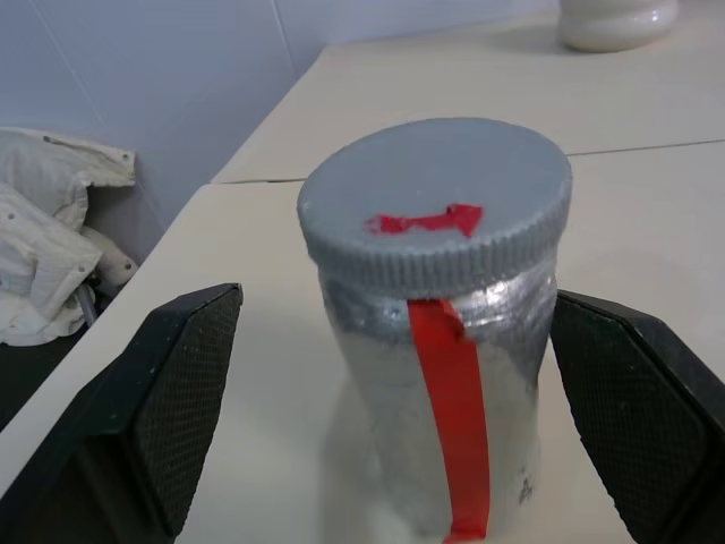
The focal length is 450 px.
Relative to the camera, the silvery-grey jar at [436, 397] sits at a depth of 76 mm.
From where the picture was taken, point [360, 516] is about 130 mm away.
In this photo, of point [468, 161] and point [49, 298], the one closer to the camera is point [468, 161].
A string stretched from the silvery-grey jar at [436, 397] to point [400, 241] would measure 29 mm.
The estimated depth of point [391, 341] from the camera is 73 mm.
For point [42, 229] versus point [517, 151], the deeper object is point [42, 229].
The depth of point [400, 241] is 65 mm.
